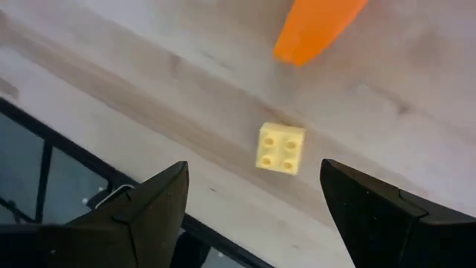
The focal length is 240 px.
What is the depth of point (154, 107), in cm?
22.4
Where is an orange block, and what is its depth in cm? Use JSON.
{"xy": [320, 18], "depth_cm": 13.8}
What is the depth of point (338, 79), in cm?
17.3
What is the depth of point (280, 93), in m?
0.187
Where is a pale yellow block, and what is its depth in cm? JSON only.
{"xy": [281, 138], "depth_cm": 17.8}
